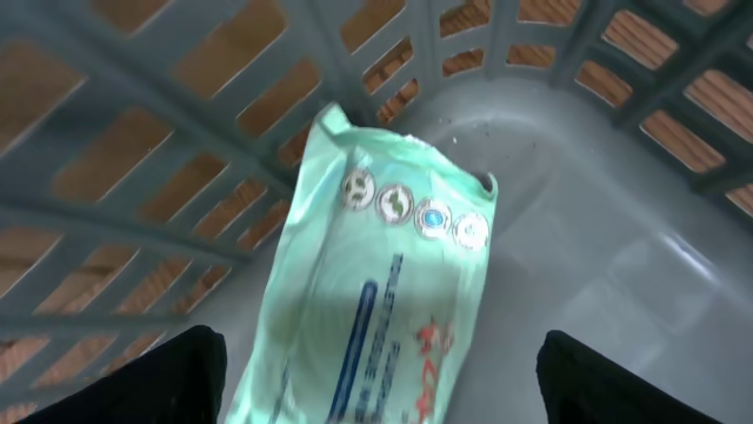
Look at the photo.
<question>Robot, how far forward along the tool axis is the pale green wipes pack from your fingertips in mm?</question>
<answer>34 millimeters.</answer>
